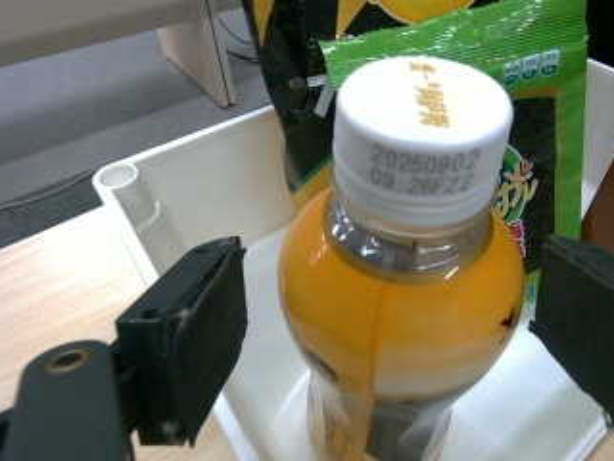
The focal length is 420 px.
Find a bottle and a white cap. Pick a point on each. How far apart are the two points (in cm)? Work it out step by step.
Bottle: at (401, 281), depth ≈ 8.2 cm
White cap: at (425, 112), depth ≈ 6.7 cm
Difference in the image plane ≈ 2.9 cm
Depth difference = 8.2 − 6.7 = 1.5 cm
Distance = √(difference in the image plane² + depth difference²) = √(2.9² + 1.5²) = 3.3 cm
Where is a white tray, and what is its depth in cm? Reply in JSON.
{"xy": [196, 191], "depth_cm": 21.9}
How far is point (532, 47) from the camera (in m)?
0.170
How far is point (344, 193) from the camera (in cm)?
7.8
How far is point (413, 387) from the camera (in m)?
0.091
